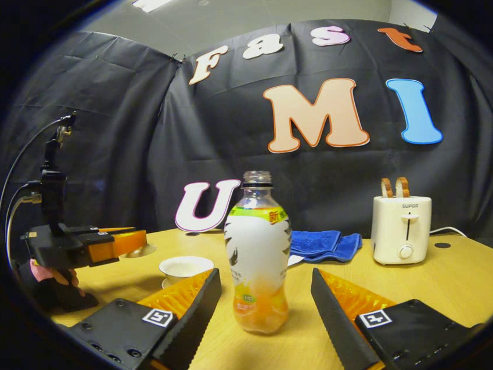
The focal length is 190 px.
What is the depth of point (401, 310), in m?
0.057
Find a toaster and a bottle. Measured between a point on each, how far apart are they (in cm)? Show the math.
Toaster: pixel (400, 230), depth ≈ 32.7 cm
Bottle: pixel (258, 257), depth ≈ 16.1 cm
Offset across the image ≈ 29.6 cm
Depth offset = 32.7 − 16.1 = 16.6 cm
Distance = √(offset across the image² + depth offset²) = √(29.6² + 16.6²) = 33.9 cm
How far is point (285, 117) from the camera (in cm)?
66.1
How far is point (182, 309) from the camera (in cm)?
7.5
